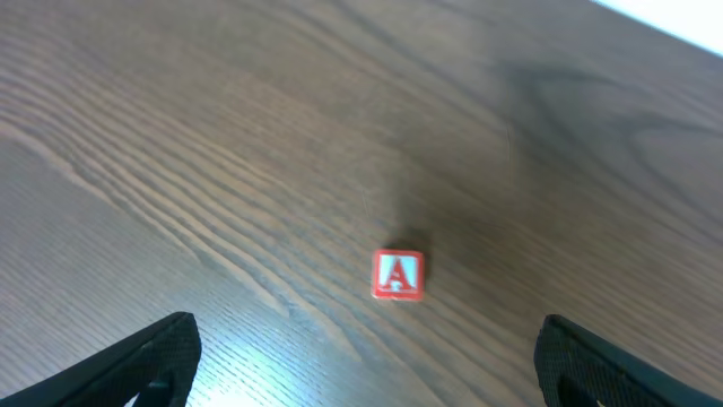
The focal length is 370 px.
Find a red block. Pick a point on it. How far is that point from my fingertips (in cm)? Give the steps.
Where the fingertips would meet: pixel (360, 334), depth ≈ 9.5 cm
Red block: pixel (398, 277), depth ≈ 22.8 cm
Forward = object depth - fingertip depth = 22.8 - 9.5 = 13.3 cm
Right of the fingertips ≈ 2.2 cm
Down from the fingertips ≈ 1.2 cm
Straight-line distance = √(forward² + right² + down²) = √(13.3² + 2.2² + 1.2²) = 13.5 cm
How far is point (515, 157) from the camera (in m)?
0.279
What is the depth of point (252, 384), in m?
0.243
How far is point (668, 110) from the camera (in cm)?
28.7
